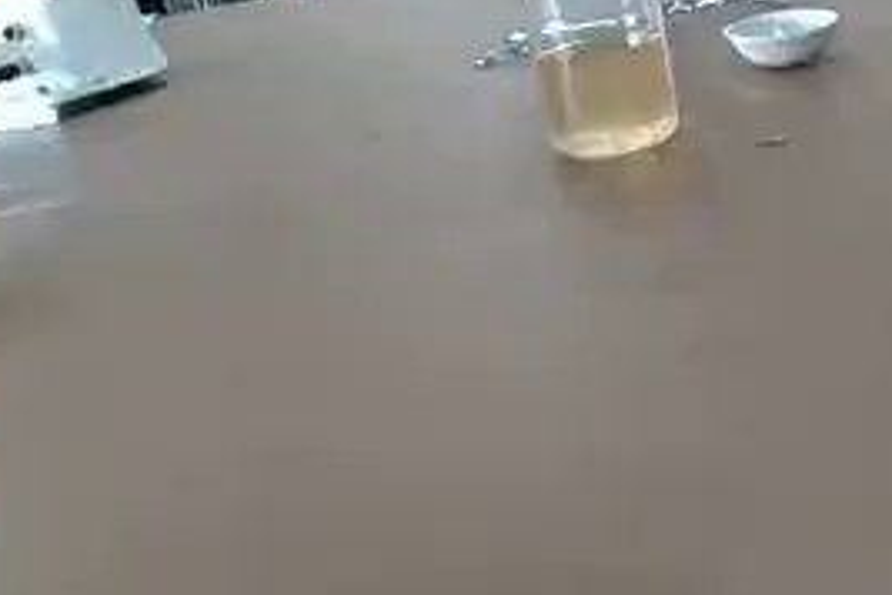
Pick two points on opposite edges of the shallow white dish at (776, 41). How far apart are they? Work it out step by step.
Actual size ≈ 5.8 cm
Edge pixels: (734, 45), (833, 34)
Apparent size = √((833 − 734)² + (45 − 34)²) = 100 px
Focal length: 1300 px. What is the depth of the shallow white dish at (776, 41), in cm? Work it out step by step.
Depth = focal length × actual size / apparent size = 1300 × 5.8 / 100 = 75.4 cm
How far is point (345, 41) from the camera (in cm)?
122.2
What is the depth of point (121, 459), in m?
0.421
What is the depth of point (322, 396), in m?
0.438
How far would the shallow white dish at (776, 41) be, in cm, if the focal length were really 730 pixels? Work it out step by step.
Depth = focal length × actual size / apparent size = 730 × 5.8 / 100 = 42.3 cm
